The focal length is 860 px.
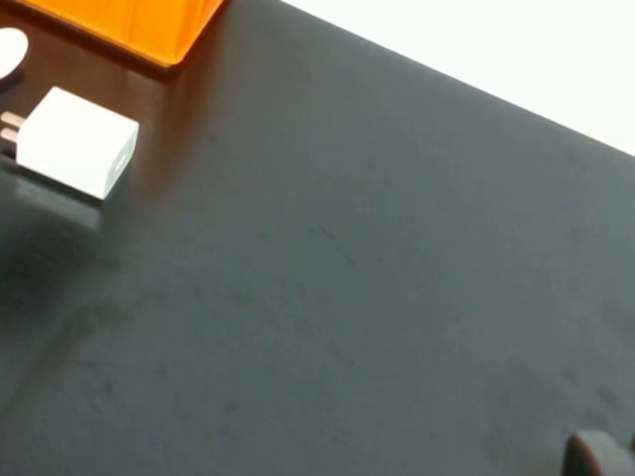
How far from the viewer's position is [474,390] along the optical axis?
49.8 cm

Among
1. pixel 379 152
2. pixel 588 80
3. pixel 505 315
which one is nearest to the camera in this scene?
pixel 505 315

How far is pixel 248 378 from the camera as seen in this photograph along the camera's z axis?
451 millimetres

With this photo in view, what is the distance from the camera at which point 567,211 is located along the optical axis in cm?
63.7

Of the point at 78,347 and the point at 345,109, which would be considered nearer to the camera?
the point at 78,347

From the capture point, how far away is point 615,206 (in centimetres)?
66.0

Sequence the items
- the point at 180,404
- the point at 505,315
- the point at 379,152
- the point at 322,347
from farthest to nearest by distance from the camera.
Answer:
the point at 379,152 > the point at 505,315 > the point at 322,347 > the point at 180,404

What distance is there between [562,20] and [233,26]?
0.245 m

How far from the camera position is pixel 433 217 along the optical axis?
58.5 centimetres

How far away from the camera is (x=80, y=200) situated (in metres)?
0.492

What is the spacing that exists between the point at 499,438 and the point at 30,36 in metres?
0.392

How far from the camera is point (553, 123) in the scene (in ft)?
2.315

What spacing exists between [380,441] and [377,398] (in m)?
0.026

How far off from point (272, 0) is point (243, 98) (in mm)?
127

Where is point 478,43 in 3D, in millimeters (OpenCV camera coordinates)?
(125, -152, 688)

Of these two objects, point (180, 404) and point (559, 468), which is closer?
point (180, 404)

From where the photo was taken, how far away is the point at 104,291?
457 mm

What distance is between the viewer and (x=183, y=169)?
1.765 feet

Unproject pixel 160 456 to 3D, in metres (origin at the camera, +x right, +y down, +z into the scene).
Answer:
(-0.075, 0.105, 0.406)

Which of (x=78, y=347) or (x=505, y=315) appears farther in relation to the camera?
(x=505, y=315)

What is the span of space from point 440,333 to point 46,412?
0.769 feet

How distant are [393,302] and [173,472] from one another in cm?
18.0

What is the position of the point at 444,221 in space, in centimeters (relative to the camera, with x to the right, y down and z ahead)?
(8.6, -1.1, 58.6)
